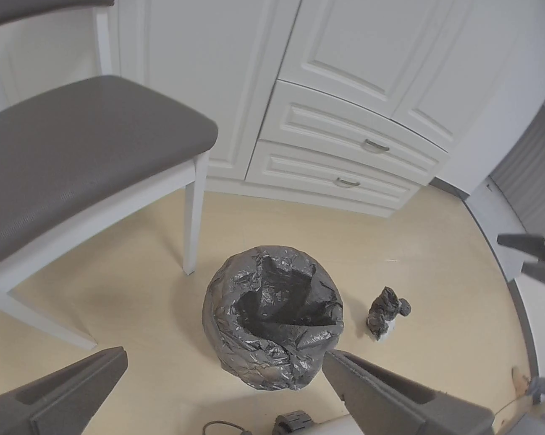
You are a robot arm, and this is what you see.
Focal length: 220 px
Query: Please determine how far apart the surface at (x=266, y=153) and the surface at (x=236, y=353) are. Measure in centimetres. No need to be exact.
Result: They're about 60 cm apart.
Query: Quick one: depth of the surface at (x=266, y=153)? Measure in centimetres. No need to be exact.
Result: The depth is 72 cm.
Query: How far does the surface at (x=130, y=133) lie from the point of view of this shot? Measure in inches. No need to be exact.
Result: Approximately 9 in.
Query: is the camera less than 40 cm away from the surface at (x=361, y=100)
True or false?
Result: False.
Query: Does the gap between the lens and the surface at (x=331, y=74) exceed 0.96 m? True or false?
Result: False.
